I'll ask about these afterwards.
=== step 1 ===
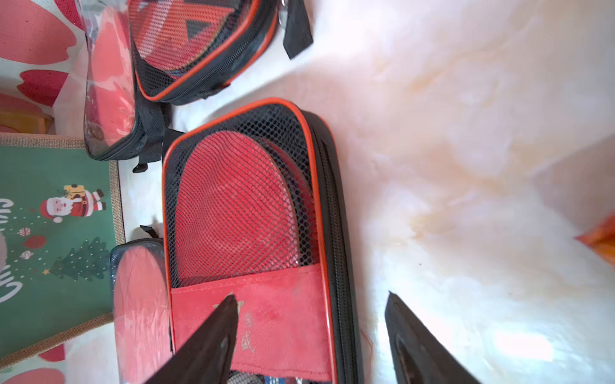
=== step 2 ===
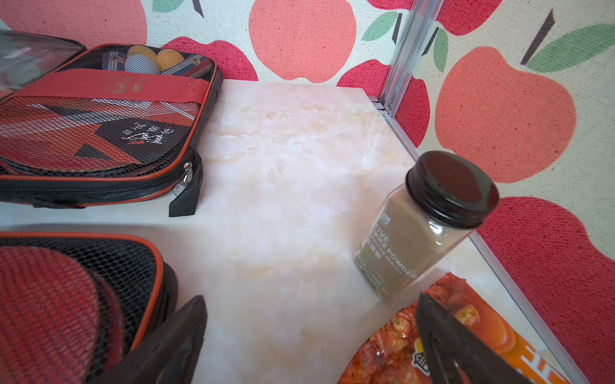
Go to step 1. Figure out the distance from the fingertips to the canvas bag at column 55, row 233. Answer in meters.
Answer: 0.383 m
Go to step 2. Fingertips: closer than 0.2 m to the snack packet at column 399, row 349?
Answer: yes
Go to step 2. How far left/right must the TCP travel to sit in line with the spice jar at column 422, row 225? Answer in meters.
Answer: right: 0.061 m
